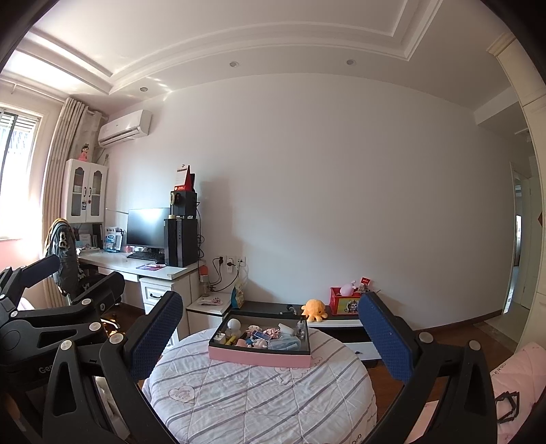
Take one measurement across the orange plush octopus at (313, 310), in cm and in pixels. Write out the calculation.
Physical span ≈ 16.6 cm
Endpoints: (302, 310), (325, 310)
Span in the image = 325 - 302 = 23 px
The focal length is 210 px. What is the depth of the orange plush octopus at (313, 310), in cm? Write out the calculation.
Depth = focal length · physical span / span in the image = 210 · 16.6 / 23 = 151.6 cm
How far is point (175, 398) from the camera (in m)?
0.326
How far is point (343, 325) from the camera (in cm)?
133.6
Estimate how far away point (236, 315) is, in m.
0.741
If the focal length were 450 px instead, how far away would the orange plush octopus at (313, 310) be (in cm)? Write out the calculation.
Depth = focal length · physical span / span in the image = 450 · 16.6 / 23 = 324.8 cm
